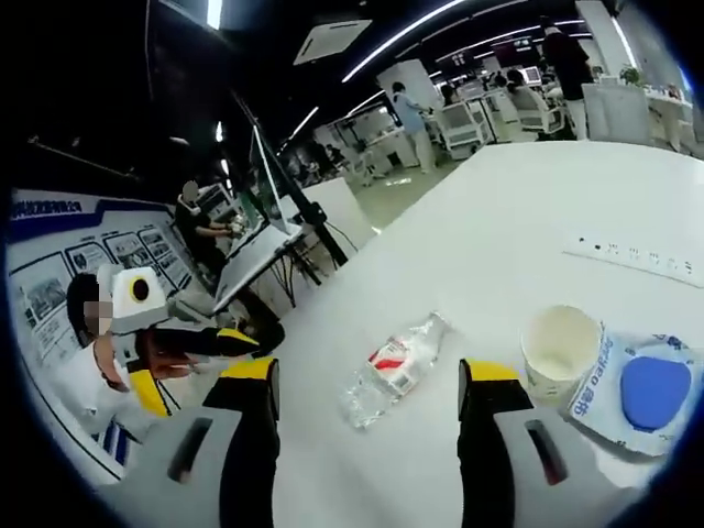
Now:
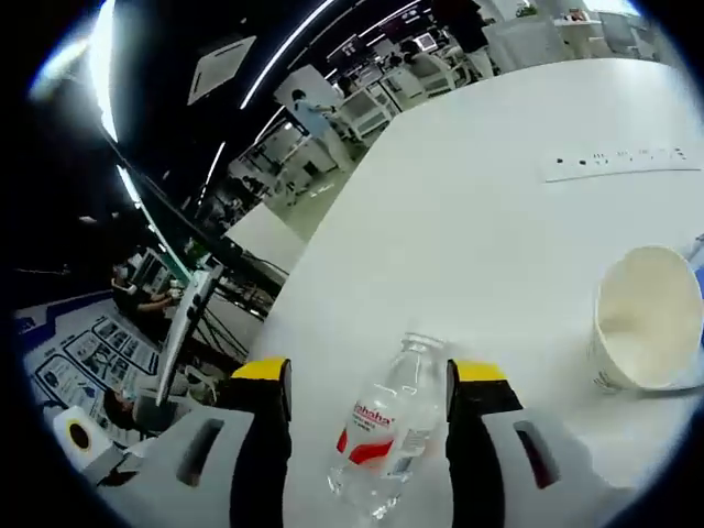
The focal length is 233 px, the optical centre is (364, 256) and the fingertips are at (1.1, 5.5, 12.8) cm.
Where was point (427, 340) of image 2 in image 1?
[443, 318]
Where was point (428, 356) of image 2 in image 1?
[441, 325]
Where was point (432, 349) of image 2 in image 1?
[445, 324]
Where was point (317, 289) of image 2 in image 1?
[380, 268]
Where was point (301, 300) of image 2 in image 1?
[365, 272]
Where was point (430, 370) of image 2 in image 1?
[439, 333]
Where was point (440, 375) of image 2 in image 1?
[443, 342]
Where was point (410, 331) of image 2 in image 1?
[435, 309]
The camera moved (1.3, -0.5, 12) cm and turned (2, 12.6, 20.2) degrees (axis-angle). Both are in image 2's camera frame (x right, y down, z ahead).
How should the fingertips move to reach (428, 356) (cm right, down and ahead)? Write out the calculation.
In image 1: (441, 325)
Lens distortion: too large to triangulate
Estimated depth ≈ 14.3 cm
Right of the camera ≈ 4.3 cm
Down from the camera ≈ 6.8 cm
From the fingertips = (right, down, depth) − fingertips = (4.3, 6.8, 14.3) − (1.1, 5.5, 12.8) = (3.2, 1.3, 1.5) cm
If I closed now, would that point be between the fingertips? no
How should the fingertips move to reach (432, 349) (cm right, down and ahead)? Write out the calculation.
In image 1: (445, 324)
Lens distortion: too large to triangulate
Estimated depth ≈ 14.7 cm
Right of the camera ≈ 4.7 cm
Down from the camera ≈ 6.4 cm
From the fingertips = (right, down, depth) − fingertips = (4.7, 6.4, 14.7) − (1.1, 5.5, 12.8) = (3.6, 0.9, 1.9) cm
If I closed now, would that point be between the fingertips? no
